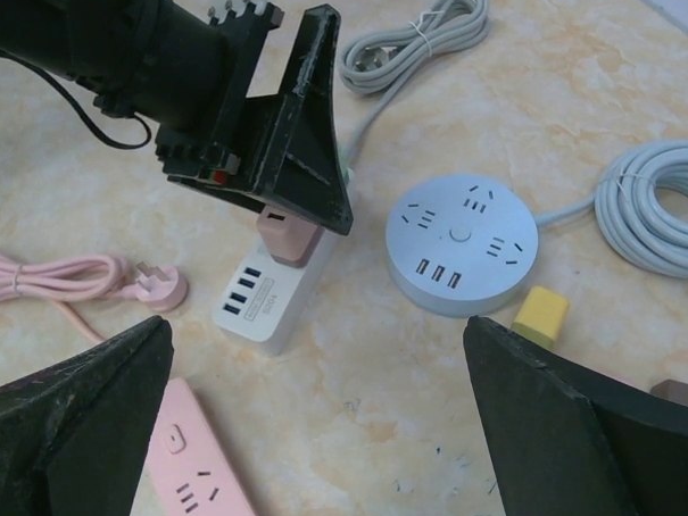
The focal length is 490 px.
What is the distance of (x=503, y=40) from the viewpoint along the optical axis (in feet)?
1.625

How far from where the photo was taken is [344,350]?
353 mm

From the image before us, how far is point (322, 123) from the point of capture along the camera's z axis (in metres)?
0.263

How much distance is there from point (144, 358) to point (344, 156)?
336mm

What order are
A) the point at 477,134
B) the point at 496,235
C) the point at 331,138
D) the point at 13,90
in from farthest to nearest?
the point at 13,90 > the point at 477,134 > the point at 496,235 > the point at 331,138

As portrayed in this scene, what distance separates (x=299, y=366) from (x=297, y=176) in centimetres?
15.0

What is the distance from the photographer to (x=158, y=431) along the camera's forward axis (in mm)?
308

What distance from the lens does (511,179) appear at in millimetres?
411

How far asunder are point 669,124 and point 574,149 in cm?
8.5

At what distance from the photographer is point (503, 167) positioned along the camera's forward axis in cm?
41.8

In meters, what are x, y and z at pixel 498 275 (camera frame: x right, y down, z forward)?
(0.105, 0.012, 0.338)

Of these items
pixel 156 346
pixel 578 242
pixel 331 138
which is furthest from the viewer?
pixel 578 242

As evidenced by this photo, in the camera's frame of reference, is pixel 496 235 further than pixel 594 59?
No

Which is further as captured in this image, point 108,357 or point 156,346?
point 156,346

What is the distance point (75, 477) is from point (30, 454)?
0.056 feet

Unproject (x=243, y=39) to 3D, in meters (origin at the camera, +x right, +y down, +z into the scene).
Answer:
(-0.048, -0.106, 0.236)

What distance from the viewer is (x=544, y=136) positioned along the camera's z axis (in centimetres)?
43.0

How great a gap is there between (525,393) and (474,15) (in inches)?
18.61

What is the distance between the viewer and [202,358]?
0.361m

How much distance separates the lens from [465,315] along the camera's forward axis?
350 millimetres

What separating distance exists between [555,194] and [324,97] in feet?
0.766

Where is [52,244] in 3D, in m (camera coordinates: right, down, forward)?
(-0.258, -0.012, 0.427)

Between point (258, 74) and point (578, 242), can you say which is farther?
point (258, 74)
